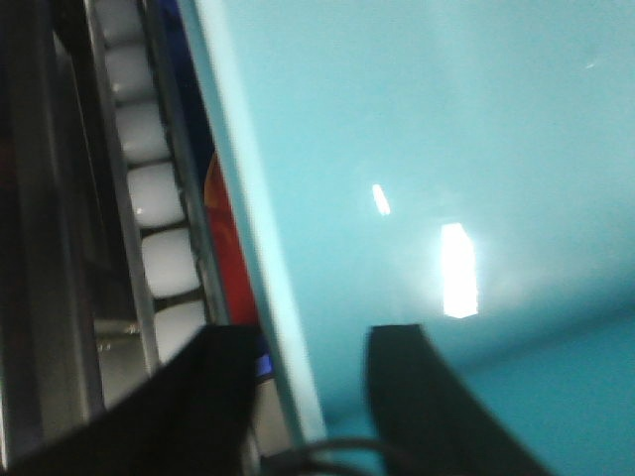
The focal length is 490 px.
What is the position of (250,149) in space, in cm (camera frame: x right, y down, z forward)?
(-1.2, -1.5, 10.8)

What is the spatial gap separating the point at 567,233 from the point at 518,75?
7.4 centimetres

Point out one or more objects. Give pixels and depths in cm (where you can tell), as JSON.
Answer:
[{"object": "blue bin", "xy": [446, 149], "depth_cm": 21.3}, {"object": "red packet", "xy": [226, 239]}]

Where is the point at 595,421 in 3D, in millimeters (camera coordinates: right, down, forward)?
(104, 74, 176)

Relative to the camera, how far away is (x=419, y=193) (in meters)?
0.213

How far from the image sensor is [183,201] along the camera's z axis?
24.8cm

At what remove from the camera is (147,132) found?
25.7cm

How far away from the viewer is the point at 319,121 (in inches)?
8.28

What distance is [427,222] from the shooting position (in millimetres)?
213

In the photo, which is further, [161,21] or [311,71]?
[161,21]

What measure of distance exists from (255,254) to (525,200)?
155 mm

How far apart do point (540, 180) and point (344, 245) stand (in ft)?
0.302

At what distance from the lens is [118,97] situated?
263 mm

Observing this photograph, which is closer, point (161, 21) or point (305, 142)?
point (305, 142)

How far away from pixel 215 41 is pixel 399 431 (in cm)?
8.5

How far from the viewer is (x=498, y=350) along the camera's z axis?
0.219 meters

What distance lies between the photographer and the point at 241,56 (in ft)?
0.677
